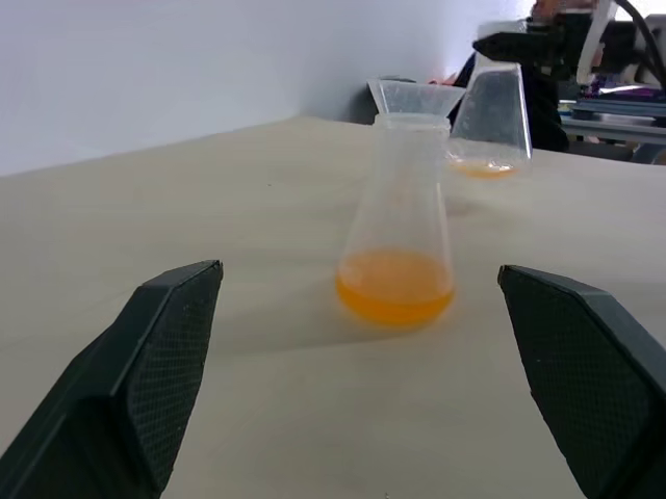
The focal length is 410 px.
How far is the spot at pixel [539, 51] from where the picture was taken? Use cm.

The spot at pixel [539, 51] sits about 34.8 centimeters away.

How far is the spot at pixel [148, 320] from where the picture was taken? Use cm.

The spot at pixel [148, 320] sits about 6.5 centimeters away.

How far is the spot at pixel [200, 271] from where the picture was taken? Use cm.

The spot at pixel [200, 271] sits about 8.5 centimeters away.

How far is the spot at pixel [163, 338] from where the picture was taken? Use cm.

The spot at pixel [163, 338] sits about 6.7 centimeters away.

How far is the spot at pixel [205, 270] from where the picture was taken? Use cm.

The spot at pixel [205, 270] sits about 8.9 centimeters away.

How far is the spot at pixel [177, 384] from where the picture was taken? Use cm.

The spot at pixel [177, 384] sits about 7.3 centimeters away.

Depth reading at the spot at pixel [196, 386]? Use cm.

8.3 centimeters or so.

